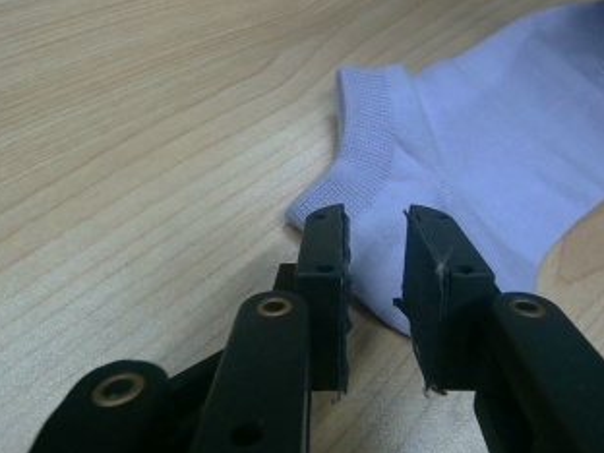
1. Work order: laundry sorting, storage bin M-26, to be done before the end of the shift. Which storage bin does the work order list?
The work order lists storage bin M-26.
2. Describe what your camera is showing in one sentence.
A light purple-blue sock with a ribbed edge lies on a pale wood-grain surface, with the two dark jaws of a gripper reaching toward it.
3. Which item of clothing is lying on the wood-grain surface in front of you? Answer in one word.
Sock
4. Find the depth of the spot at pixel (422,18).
about 18.7 centimetres
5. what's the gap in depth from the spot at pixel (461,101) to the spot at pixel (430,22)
about 2.8 centimetres
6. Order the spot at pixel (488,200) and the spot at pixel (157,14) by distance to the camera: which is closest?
the spot at pixel (488,200)
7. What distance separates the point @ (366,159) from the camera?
about 12.6 centimetres
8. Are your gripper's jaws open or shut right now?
The jaws are open, with a gap between them.
